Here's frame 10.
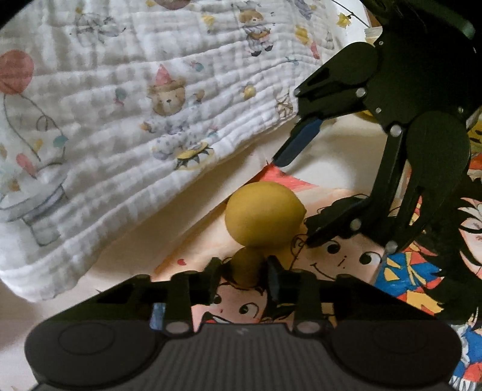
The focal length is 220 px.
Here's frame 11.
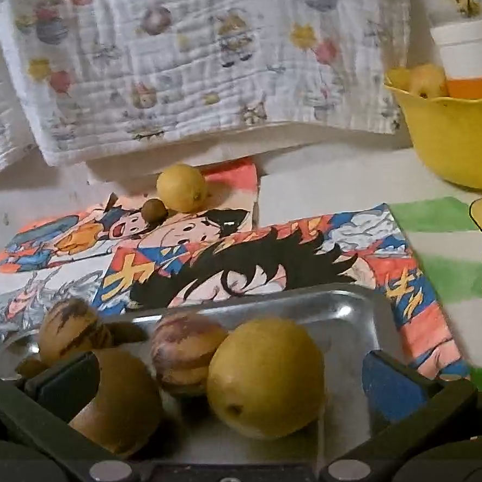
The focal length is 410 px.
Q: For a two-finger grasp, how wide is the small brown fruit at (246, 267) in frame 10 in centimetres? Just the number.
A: 2.3
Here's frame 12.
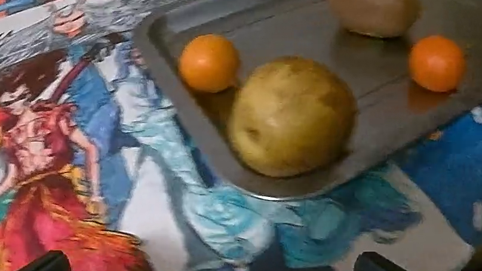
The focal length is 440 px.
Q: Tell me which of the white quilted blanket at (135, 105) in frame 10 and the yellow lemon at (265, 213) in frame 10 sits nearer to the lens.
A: white quilted blanket
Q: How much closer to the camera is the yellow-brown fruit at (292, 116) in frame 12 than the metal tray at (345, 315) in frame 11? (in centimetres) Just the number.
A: 6.6
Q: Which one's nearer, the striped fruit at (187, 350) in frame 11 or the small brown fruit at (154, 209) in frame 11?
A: striped fruit
